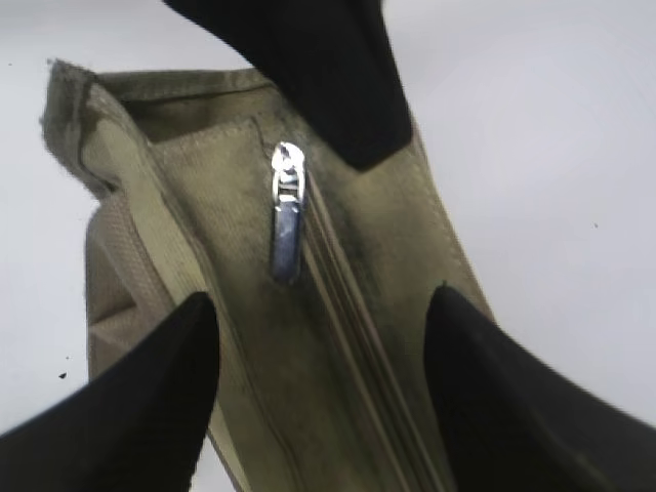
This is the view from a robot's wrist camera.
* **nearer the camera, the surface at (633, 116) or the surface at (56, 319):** surface at (56, 319)
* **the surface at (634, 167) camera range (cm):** 38.1
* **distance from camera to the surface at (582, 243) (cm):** 36.4
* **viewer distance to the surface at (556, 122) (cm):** 37.9
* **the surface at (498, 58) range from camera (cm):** 38.4
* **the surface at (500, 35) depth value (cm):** 38.8
